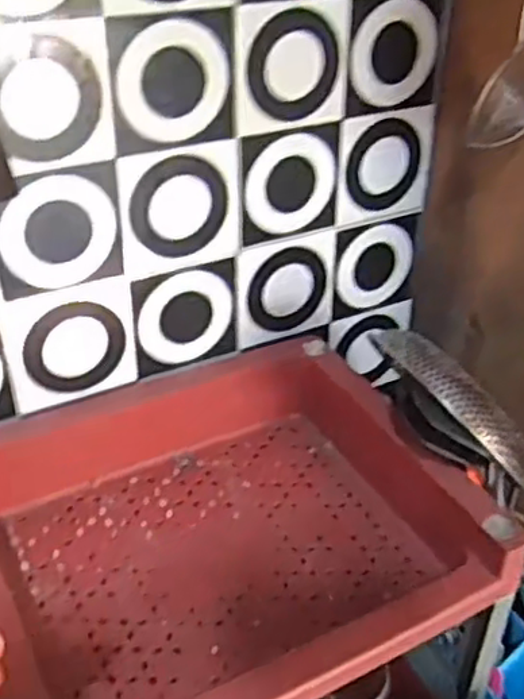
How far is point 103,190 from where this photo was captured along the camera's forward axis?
2.005 feet

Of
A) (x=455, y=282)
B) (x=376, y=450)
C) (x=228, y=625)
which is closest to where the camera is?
(x=228, y=625)

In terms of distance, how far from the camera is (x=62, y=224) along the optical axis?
0.610m

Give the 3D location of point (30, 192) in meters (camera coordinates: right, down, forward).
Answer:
(-0.165, -0.113, 0.584)

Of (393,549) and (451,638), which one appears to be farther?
(451,638)

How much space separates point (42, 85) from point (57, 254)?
0.127 metres

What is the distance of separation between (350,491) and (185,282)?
0.230m

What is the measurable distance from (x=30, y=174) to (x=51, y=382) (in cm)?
17.9

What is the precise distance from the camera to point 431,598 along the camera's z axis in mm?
583

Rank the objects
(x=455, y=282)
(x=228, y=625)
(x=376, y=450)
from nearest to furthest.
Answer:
1. (x=228, y=625)
2. (x=376, y=450)
3. (x=455, y=282)

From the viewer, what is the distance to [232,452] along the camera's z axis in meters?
0.737

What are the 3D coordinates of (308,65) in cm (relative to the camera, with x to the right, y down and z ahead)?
(3.7, -22.4, 63.6)

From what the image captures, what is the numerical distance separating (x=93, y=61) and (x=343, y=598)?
42.7 cm

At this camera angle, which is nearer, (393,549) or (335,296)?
(393,549)

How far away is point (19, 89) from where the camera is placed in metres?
0.543

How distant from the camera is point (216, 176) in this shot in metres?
0.648

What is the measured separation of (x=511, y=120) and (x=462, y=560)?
1.119ft

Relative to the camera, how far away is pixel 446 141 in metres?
0.734

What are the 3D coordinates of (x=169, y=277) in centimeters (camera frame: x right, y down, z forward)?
(-7.7, -6.1, 68.2)

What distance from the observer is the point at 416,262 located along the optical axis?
805mm

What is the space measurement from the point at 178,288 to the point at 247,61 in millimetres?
193

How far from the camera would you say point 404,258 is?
2.606 ft

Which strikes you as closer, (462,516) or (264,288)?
(462,516)
